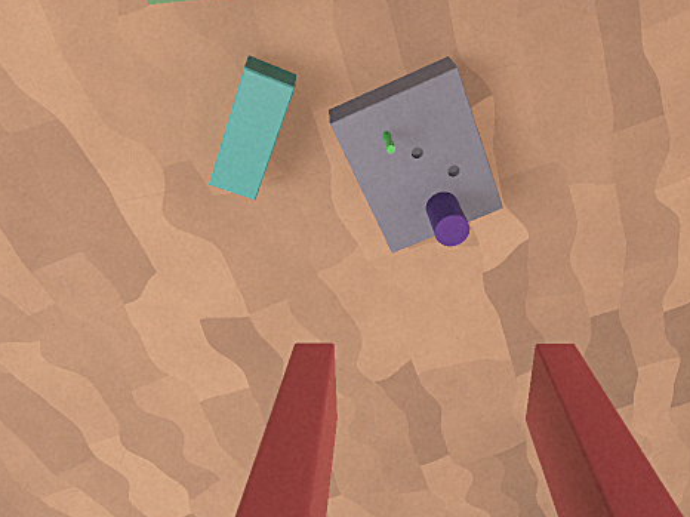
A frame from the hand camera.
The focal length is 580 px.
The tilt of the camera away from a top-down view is 32 deg.
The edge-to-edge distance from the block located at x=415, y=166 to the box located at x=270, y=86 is 2.2 centimeters.
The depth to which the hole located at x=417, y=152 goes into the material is 0.5 centimeters.
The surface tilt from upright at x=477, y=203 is 90 deg.
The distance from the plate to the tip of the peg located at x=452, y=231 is 2.8 centimeters.
